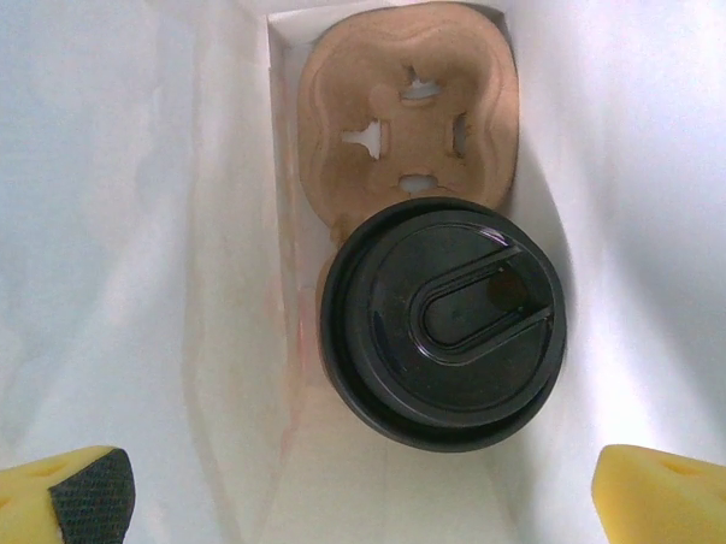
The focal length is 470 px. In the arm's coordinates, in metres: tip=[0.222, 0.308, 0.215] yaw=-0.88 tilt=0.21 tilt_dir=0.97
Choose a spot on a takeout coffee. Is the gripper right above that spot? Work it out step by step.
Takeout coffee: pixel (441, 318)
Going straight down, the gripper lands at: (368, 357)
Gap right in the picture ~ 0.023 m
Gap up in the picture ~ 0.009 m
Picture right, in the arm's axes = (cos(yaw), sin(yaw)) = (cos(-0.88), sin(-0.88)) = (0.637, -0.771)
Picture up, in the arm's axes = (-sin(yaw), cos(yaw)) = (0.771, 0.637)
Move = gap right * picture right + gap up * picture up = 0.023 * (0.637, -0.771) + 0.009 * (0.771, 0.637) = (0.022, -0.012) m
Goal = tip + move = (0.222, 0.308) + (0.022, -0.012) = (0.244, 0.296) m
Length of the move = sqrt(0.022**2 + (-0.012)**2) = 0.025 m
Lined up (within 0.02 m)? 0.025 >= 0.02, so no
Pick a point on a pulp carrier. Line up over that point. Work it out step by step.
Pulp carrier: pixel (405, 98)
Going straight down, the gripper lands at: (368, 357)
Gap right in the picture ~ 0.016 m
Gap up in the picture ~ 0.095 m
Picture right, in the arm's axes = (cos(yaw), sin(yaw)) = (cos(-0.88), sin(-0.88)) = (0.637, -0.771)
Picture up, in the arm's axes = (-sin(yaw), cos(yaw)) = (0.771, 0.637)
Move = gap right * picture right + gap up * picture up = 0.016 * (0.637, -0.771) + 0.095 * (0.771, 0.637) = (0.083, 0.048) m
Goal = tip + move = (0.222, 0.308) + (0.083, 0.048) = (0.305, 0.356) m
Length of the move = sqrt(0.083**2 + 0.048**2) = 0.096 m
Lined up before moving (within 0.02 m)? 0.096 >= 0.02, so no
